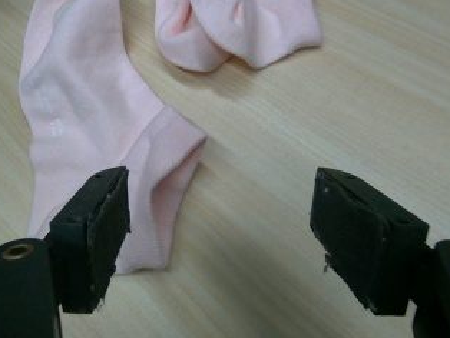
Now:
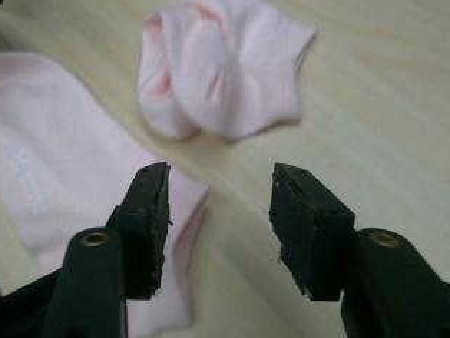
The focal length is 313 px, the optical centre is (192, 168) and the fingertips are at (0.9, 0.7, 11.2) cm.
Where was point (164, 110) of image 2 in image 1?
[186, 43]
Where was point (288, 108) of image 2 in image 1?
[310, 32]
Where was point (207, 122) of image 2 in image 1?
[233, 44]
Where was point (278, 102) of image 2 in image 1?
[299, 27]
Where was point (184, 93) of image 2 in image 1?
[208, 17]
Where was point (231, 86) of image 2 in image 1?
[251, 13]
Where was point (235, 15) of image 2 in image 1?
out of view
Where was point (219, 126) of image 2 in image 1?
[245, 51]
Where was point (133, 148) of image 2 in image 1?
[148, 97]
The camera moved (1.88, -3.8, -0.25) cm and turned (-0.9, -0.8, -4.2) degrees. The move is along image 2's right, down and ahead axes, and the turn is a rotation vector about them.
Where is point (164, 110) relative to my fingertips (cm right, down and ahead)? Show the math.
Same point in image 1: (186, 43)
Lens distortion: small
With the camera's turn undone = (186, 43) rotated by (0.9, 0.8, 4.2) degrees = (200, 37)
Shift in y = 37 − 110 = -73 px
Pixels from centre = 37 − 168 = -131 px
Depth = (focal length × move down − pixels from centre × move ahead) / shift = (313 × (-3.8) − (-131) × (-0.25)) / (-73) = (-1189.4 − 32.75) / (-73) = -1222.15 / (-73) = 16.7 cm
Right of the camera = (x − centre x) × depth / focal length = (164 − 192) × 16.7 / 313 = -1.5 cm
Down from the camera = (y − centre y) × depth / focal length = (110 − 168) × 16.7 / 313 = -3.1 cm
Offset = (right, down, depth) − fingertips = (-1.5, -3.1, 16.7) − (0.9, 0.7, 11.2) = (-2.4, -3.8, 5.5) cm
Would closing now pinch that exact spot? no
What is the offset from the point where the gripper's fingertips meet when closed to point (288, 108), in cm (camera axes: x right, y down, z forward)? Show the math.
Same point in image 1: (310, 32)
Lens distortion: small
With the camera's turn undone = (310, 32) rotated by (0.9, 0.8, 4.2) degrees = (326, 35)
Shift in y = 35 − 108 = -73 px
Pixels from centre = 35 − 168 = -133 px
Depth = (focal length × move down − pixels from centre × move ahead) / shift = (313 × (-3.8) − (-133) × (-0.25)) / (-73) = (-1189.4 − 33.25) / (-73) = -1222.65 / (-73) = 16.7 cm
Right of the camera = (x − centre x) × depth / focal length = (288 − 192) × 16.7 / 313 = 5.1 cm
Down from the camera = (y − centre y) × depth / focal length = (108 − 168) × 16.7 / 313 = -3.2 cm
Offset = (right, down, depth) − fingertips = (5.1, -3.2, 16.7) − (0.9, 0.7, 11.2) = (4.2, -3.9, 5.5) cm
Would closing now pinch that exact spot? no
